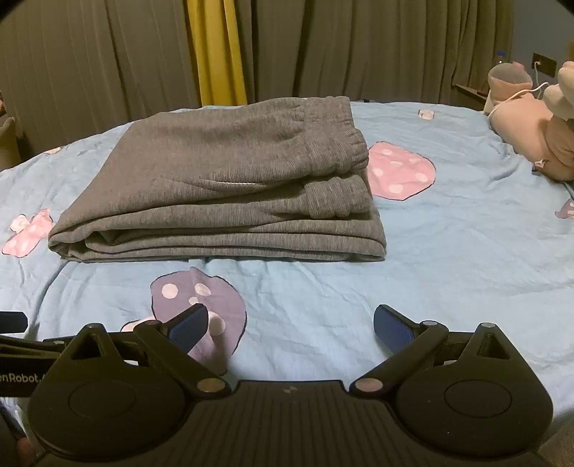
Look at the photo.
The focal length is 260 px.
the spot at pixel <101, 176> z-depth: 28 cm.
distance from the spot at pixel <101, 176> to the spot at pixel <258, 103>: 23 cm.
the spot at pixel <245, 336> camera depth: 16 cm.
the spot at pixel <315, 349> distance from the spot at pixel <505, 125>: 54 cm.
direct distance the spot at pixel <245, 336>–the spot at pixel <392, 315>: 9 cm.
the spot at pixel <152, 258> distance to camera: 22 cm.
